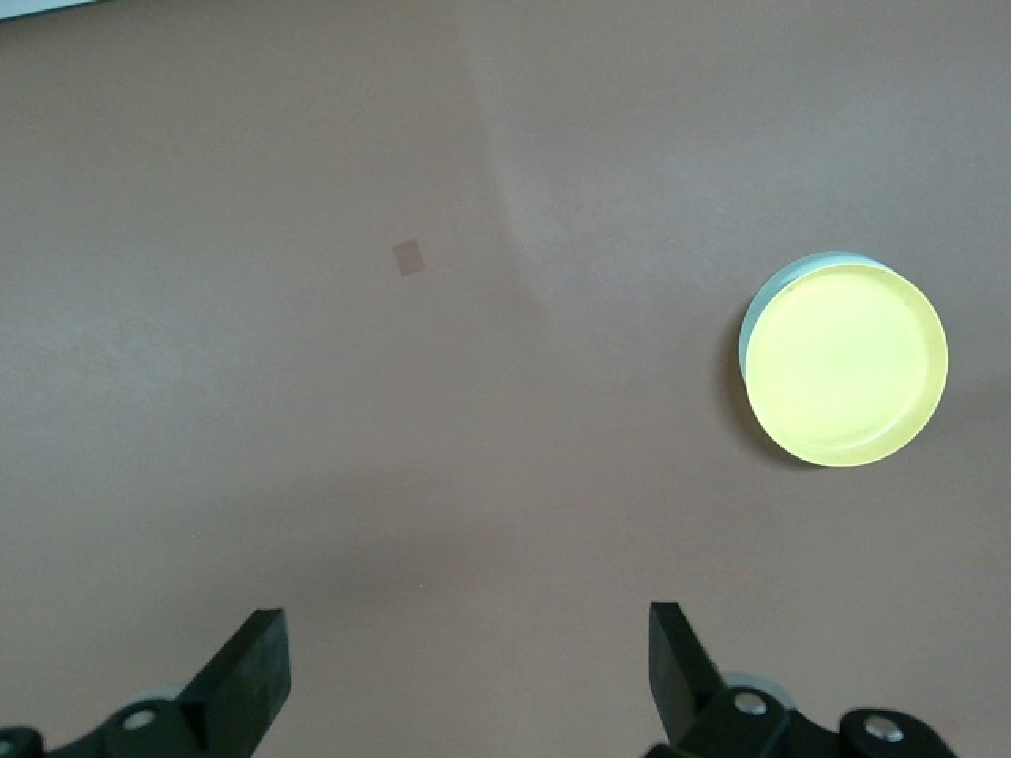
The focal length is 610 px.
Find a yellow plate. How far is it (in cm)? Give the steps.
Location: (847, 348)
Opposite edges: (755, 410), (937, 319)
Size in the image = √((937 - 755)² + (410 - 319)²) = 203 px
True size ≈ 18.6 cm
Depth = focal length · true size / size in the image = 610 · 18.6 / 203 = 55.9 cm
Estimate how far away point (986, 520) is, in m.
0.596
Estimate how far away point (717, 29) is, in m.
0.554
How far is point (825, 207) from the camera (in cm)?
56.9
